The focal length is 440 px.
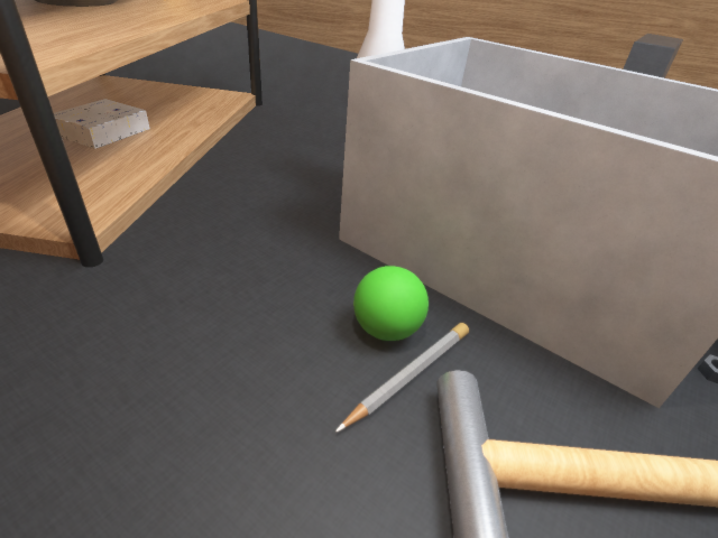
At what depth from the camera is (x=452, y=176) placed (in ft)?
1.090

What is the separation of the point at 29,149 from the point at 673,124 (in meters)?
0.678

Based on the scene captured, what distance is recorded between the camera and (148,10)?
523 mm

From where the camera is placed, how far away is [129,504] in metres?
0.232

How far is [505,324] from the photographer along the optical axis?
0.362 m

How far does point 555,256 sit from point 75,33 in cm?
46.1

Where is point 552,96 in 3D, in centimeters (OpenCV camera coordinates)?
(19.5, -17.3, 44.0)

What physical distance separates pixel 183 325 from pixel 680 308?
34.2 centimetres

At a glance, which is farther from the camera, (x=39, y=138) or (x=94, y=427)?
(x=39, y=138)

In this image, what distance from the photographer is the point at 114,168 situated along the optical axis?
1.616 ft

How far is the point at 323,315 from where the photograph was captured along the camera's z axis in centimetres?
35.7

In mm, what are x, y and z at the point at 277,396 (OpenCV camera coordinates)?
(-54, 85, 292)

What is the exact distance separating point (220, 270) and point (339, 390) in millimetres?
166

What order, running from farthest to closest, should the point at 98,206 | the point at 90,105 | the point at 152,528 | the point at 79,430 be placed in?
the point at 90,105, the point at 98,206, the point at 79,430, the point at 152,528

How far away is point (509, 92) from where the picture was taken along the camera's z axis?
464 mm

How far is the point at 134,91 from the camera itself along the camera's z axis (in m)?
0.708

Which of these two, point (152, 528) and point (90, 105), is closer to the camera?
point (152, 528)

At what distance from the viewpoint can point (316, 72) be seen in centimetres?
96.0

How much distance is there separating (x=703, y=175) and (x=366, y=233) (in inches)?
10.10

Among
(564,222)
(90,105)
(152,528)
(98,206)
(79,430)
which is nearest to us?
(152,528)

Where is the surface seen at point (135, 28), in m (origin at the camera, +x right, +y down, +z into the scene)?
(-0.225, -0.241, 0.438)

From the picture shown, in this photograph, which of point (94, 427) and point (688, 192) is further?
point (94, 427)

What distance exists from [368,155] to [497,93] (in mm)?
195
